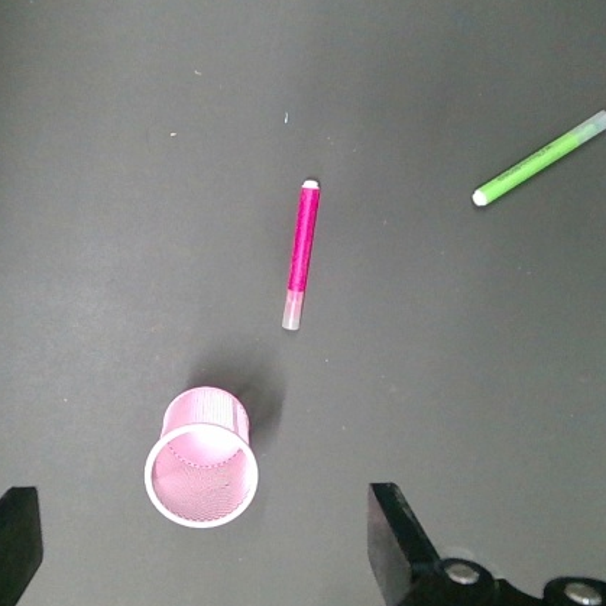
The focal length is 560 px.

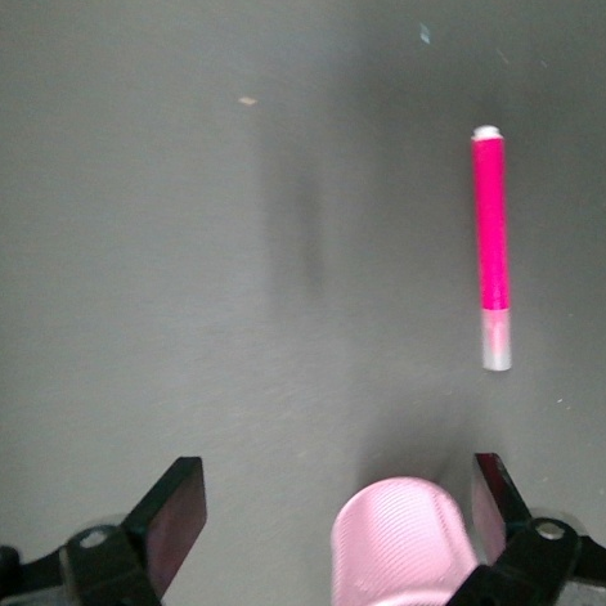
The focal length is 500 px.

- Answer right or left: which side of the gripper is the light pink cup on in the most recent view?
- Right.
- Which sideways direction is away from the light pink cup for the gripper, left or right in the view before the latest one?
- Right.
